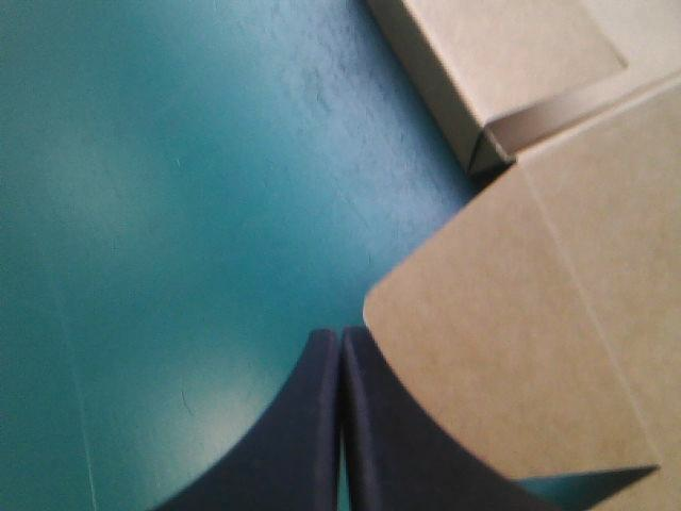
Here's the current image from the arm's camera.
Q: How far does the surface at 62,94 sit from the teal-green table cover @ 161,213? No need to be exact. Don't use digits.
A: Five inches.
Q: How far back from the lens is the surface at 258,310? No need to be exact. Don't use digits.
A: Thirteen inches.
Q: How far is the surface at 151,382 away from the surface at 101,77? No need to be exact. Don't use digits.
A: Nine inches.
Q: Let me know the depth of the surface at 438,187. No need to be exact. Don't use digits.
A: Thirteen inches.
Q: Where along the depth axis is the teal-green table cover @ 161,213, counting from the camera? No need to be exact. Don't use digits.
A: Fourteen inches.
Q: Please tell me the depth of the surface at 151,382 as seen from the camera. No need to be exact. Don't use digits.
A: Thirteen inches.
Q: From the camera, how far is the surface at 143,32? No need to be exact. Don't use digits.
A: Fifteen inches.
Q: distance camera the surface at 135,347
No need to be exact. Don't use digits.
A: Fourteen inches.
